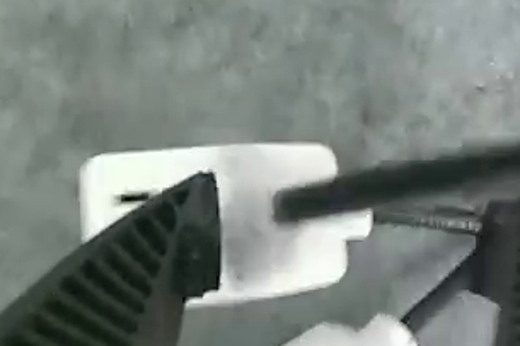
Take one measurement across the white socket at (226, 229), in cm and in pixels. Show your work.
Actual span: about 3.1 cm
Edges: (221, 146), (232, 304)
Span in pixels = sqrt((232 - 221)^2 + (304 - 146)^2) = 158 px
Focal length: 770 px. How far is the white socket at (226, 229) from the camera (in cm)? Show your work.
Distance from the camera = focal length * actual span / span in pixels = 770 * 3.1 / 158 = 15.1 cm
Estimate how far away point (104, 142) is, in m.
0.163
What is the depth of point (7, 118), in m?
0.161
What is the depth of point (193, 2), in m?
0.168
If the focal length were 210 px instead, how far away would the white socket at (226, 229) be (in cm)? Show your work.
Distance from the camera = focal length * actual span / span in pixels = 210 * 3.1 / 158 = 4.1 cm
